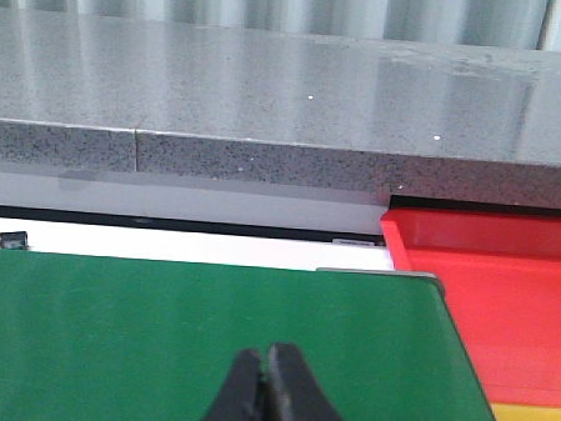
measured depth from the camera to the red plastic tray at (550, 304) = 49.0 centimeters
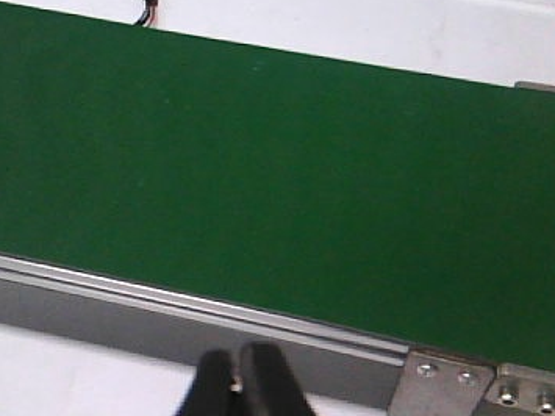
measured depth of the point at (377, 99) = 37.5 centimeters
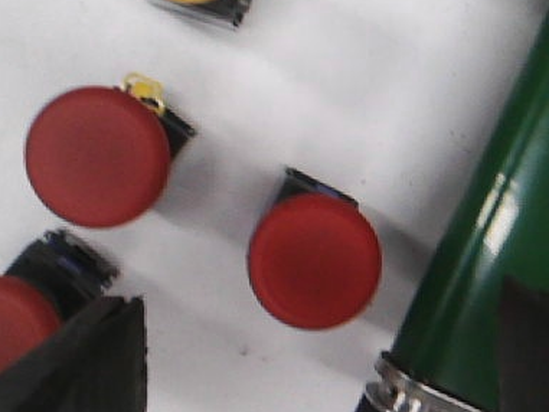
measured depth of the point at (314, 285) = 20.1 centimeters
